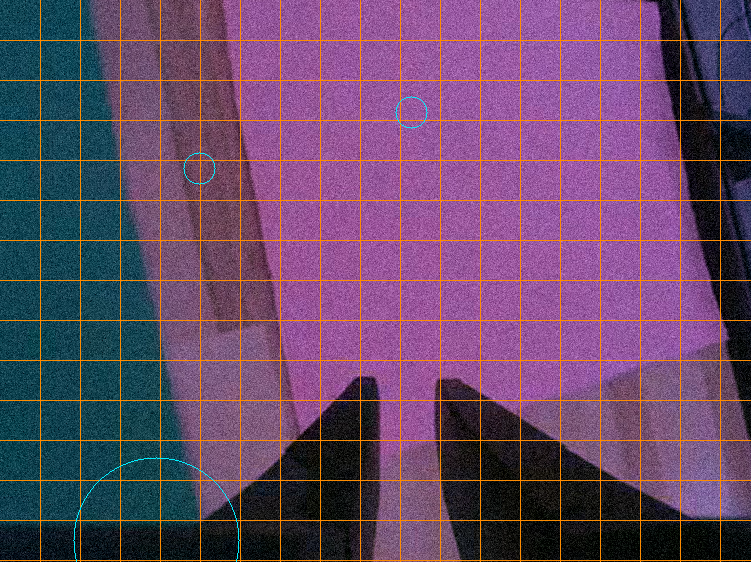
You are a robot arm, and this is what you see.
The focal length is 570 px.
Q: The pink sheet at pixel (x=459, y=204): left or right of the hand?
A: right
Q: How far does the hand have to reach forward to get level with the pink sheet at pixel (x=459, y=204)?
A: approx. 19.0 cm
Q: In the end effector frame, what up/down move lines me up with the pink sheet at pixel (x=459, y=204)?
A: up: 0.5 cm
